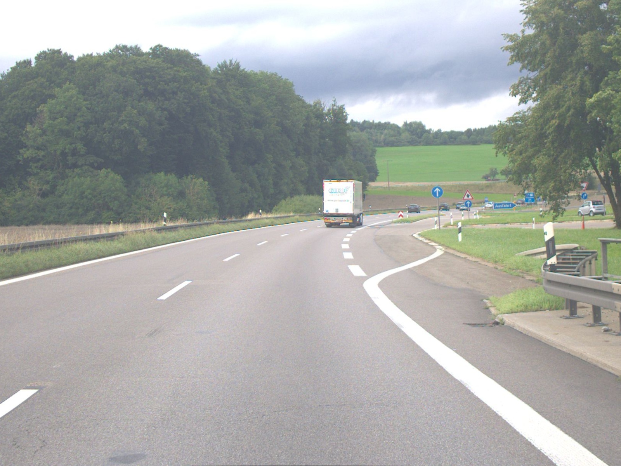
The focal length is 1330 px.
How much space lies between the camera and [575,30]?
70690 mm

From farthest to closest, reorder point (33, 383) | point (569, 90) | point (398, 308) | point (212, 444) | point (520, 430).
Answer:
point (569, 90), point (398, 308), point (33, 383), point (520, 430), point (212, 444)

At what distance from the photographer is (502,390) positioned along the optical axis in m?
11.4

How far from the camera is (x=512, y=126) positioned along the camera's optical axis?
76.9 metres

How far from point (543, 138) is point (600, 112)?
11.2ft

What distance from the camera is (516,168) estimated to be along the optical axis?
7561 centimetres

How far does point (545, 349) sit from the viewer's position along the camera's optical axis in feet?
48.7

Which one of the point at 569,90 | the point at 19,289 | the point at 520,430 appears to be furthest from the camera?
the point at 569,90

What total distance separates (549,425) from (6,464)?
3886 millimetres

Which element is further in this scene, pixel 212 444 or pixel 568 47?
pixel 568 47

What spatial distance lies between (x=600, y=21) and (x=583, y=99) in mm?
5045

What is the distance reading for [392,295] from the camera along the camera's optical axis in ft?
79.1

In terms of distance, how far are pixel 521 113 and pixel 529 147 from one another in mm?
2752

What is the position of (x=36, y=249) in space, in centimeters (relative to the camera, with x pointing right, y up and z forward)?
(-699, -40, 3375)

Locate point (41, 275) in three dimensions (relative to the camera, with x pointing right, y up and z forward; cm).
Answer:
(-612, -97, 3011)

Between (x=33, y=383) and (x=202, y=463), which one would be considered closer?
(x=202, y=463)

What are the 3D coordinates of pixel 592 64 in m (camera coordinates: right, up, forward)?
(14.99, 8.88, 70.88)

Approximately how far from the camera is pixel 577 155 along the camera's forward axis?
233ft

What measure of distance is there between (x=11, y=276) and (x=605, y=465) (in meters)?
22.5

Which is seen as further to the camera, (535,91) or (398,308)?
(535,91)

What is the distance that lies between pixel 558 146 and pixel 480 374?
60.3 meters

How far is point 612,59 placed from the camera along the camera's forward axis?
69727 mm

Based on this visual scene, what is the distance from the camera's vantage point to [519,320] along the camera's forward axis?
1851 centimetres
